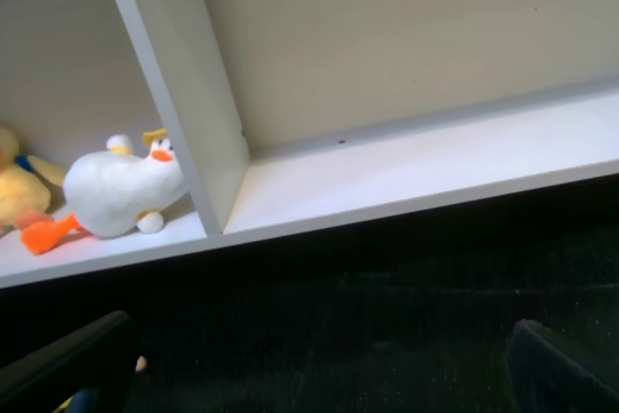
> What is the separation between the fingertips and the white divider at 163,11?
28.0 centimetres.
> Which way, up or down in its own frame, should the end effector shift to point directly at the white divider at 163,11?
Up.
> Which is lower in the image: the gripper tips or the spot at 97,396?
The spot at 97,396.
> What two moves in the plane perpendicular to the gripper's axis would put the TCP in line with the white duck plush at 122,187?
Left by 17.6 centimetres, down by 7.4 centimetres.
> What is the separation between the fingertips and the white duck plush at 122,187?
29.3 centimetres.
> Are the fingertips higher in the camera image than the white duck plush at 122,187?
No.
